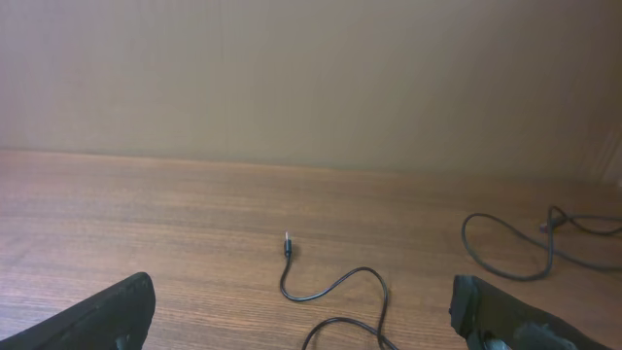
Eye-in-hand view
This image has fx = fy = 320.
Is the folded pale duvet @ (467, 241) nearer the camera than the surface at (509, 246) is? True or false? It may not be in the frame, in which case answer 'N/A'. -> N/A
At which pixel can you see a beige wall, and how far away, in millimeters? It may not be in the frame, in which case answer 'N/A'. -> (311, 78), 585 millimeters
what depth is the surface at (377, 233) at -> 441 millimeters from the camera.
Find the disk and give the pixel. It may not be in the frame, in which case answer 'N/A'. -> N/A
